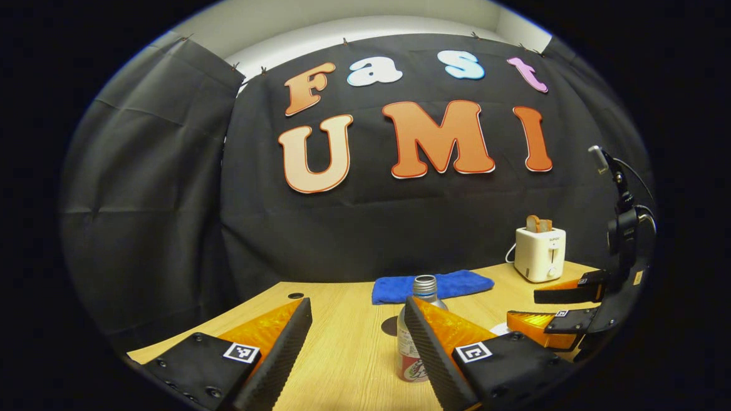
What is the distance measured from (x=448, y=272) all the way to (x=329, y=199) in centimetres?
46.1

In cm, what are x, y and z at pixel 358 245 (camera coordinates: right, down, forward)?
(-2.0, 13.7, 59.5)

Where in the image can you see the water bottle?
[406,343]

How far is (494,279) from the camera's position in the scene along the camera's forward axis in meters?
0.455

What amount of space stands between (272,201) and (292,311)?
1.965 feet

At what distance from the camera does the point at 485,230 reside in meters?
0.547

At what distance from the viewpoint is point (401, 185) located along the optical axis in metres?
0.571

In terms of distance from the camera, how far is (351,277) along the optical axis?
60.1cm

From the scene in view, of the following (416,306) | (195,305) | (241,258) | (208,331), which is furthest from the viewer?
(241,258)

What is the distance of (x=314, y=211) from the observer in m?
0.614

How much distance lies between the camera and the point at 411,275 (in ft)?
1.893

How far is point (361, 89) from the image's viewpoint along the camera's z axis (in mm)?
627

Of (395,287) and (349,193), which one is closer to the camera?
(395,287)

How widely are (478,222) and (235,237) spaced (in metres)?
0.844

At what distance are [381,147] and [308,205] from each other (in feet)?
1.001

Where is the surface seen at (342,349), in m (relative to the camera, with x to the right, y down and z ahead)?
(-0.032, 0.266, 0.245)

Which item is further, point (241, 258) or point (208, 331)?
point (241, 258)

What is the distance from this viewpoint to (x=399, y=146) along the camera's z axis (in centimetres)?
57.3
